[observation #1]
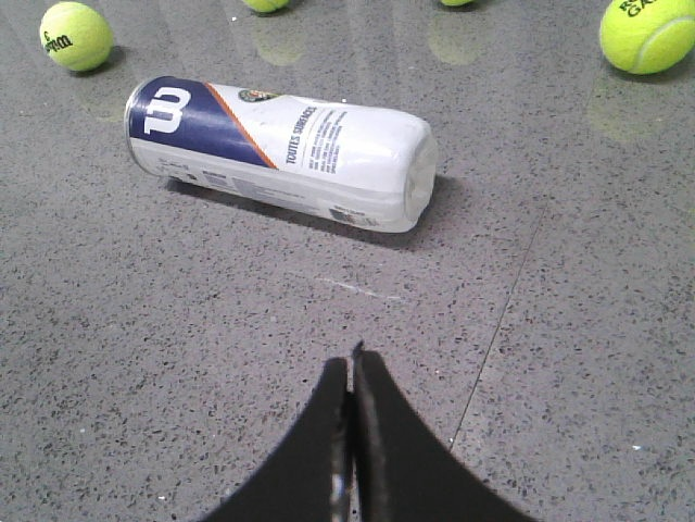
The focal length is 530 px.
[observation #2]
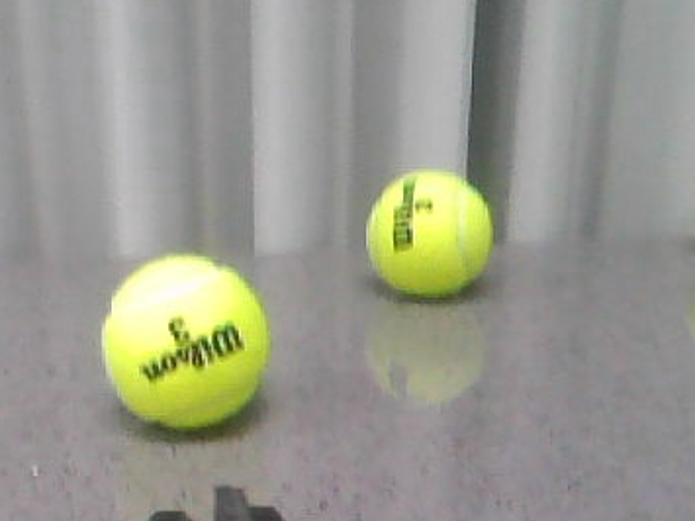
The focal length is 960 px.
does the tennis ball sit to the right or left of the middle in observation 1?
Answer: Right.
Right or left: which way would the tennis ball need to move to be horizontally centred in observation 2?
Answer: Right.
